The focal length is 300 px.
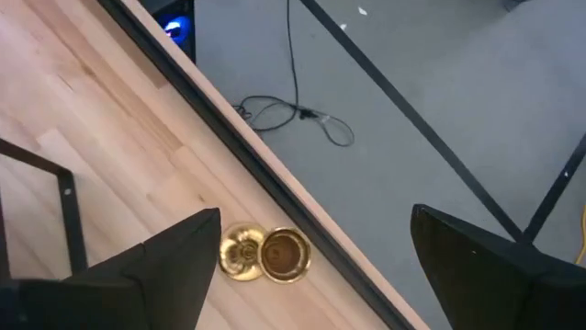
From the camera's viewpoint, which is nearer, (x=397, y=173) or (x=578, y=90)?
(x=397, y=173)

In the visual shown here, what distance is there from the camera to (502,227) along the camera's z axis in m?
1.486

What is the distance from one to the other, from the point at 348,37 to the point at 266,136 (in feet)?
2.363

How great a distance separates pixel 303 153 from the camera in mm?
1316

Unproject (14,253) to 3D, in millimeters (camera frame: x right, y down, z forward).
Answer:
(-285, 90, 299)

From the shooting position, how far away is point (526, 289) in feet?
0.203

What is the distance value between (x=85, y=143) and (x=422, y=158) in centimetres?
143.2

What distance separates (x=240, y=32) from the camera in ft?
4.555

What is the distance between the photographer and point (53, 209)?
31.6 cm

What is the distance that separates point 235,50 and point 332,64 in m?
0.477

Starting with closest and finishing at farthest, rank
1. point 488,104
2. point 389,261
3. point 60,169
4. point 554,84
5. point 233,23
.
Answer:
point 60,169 → point 389,261 → point 233,23 → point 488,104 → point 554,84

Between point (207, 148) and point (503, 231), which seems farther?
point (503, 231)

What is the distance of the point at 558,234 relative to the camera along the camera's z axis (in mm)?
1563

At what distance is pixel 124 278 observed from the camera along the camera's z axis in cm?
5.5

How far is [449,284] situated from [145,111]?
1.213 ft

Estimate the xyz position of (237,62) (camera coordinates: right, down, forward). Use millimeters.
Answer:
(-251, -466, 1347)

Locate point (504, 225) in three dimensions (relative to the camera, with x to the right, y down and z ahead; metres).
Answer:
(1.065, 0.305, 1.491)

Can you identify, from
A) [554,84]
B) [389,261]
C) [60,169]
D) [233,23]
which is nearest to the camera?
[60,169]

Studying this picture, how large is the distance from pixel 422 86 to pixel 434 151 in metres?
0.358

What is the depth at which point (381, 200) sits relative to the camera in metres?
1.357

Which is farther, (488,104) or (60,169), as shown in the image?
(488,104)

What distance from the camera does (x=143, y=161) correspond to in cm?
34.7

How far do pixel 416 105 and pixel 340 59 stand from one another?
1.516ft
